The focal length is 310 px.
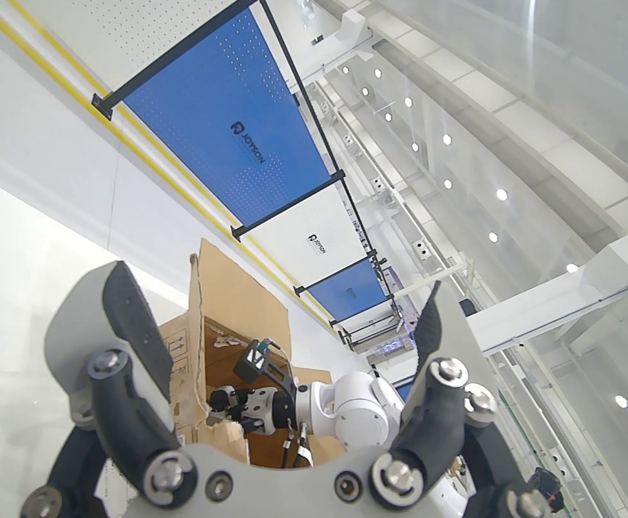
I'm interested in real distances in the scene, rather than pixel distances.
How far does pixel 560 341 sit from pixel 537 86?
5.33 metres

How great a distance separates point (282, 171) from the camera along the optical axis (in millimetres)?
2592

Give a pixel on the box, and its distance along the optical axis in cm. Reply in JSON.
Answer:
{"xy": [231, 316], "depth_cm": 46.4}

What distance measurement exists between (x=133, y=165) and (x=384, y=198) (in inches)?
242.60

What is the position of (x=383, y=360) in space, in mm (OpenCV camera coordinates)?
(1361, 1994, 6094)

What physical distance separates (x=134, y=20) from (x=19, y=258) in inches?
75.09

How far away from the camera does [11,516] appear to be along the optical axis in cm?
23.1

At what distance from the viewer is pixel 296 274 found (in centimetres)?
378.8

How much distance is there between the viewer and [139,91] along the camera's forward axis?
184.4 cm

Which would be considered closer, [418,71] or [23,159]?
[23,159]

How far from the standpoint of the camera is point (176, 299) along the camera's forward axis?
24.71 inches

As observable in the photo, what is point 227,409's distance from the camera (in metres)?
0.47

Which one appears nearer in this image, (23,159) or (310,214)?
(23,159)

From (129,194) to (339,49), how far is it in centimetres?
779.6

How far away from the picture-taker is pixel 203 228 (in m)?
2.41

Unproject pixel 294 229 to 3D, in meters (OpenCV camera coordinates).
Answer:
(-0.196, -0.305, 3.152)

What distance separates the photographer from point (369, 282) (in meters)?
4.32
